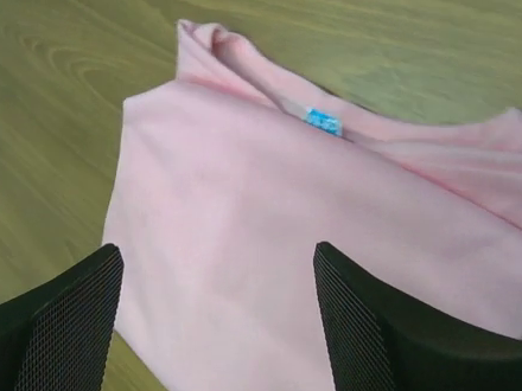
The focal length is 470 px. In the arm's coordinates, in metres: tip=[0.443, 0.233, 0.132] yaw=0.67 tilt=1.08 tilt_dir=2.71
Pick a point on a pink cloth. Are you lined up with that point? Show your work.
Pink cloth: at (231, 188)
Spot straight below the gripper: (362, 234)
Error right in the picture ~ -0.066 m
Error up in the picture ~ 0.024 m
Picture right, in the arm's axes = (cos(yaw), sin(yaw)) = (cos(0.67), sin(0.67)) = (0.784, 0.621)
Picture up, in the arm's axes = (-sin(yaw), cos(yaw)) = (-0.621, 0.784)
Move = error right * picture right + error up * picture up = -0.066 * (0.784, 0.621) + 0.024 * (-0.621, 0.784) = (-0.067, -0.022) m
Goal = tip + move = (0.443, 0.233) + (-0.067, -0.022) = (0.376, 0.211) m
Distance to move = sqrt((-0.067)**2 + (-0.022)**2) = 0.071 m
Lined up (within 0.02 m)? 0.071 >= 0.02, so no
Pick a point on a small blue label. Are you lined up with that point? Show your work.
Small blue label: at (318, 119)
Spot straight below the gripper: (362, 234)
Error right in the picture ~ -0.024 m
Error up in the picture ~ 0.060 m
Picture right, in the arm's axes = (cos(yaw), sin(yaw)) = (cos(0.67), sin(0.67)) = (0.784, 0.621)
Picture up, in the arm's axes = (-sin(yaw), cos(yaw)) = (-0.621, 0.784)
Move = error right * picture right + error up * picture up = -0.024 * (0.784, 0.621) + 0.060 * (-0.621, 0.784) = (-0.056, 0.032) m
Goal = tip + move = (0.443, 0.233) + (-0.056, 0.032) = (0.387, 0.265) m
Distance to move = sqrt((-0.056)**2 + 0.032**2) = 0.064 m
Lined up (within 0.02 m)? 0.064 >= 0.02, so no
